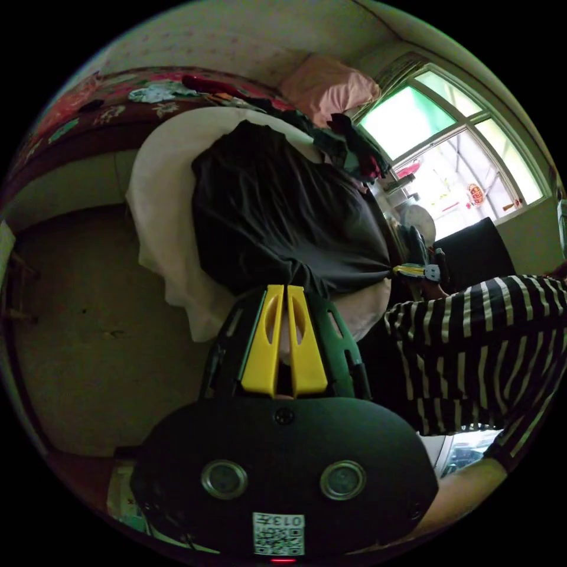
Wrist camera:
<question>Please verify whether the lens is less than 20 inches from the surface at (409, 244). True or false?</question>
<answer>False</answer>
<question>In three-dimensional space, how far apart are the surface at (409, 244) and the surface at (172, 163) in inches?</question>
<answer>About 40.0 inches</answer>
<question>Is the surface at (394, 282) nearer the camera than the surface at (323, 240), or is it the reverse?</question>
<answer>The surface at (323, 240)</answer>
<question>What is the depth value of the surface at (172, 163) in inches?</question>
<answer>About 9.2 inches</answer>
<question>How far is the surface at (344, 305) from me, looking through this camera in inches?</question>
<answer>About 15.8 inches</answer>
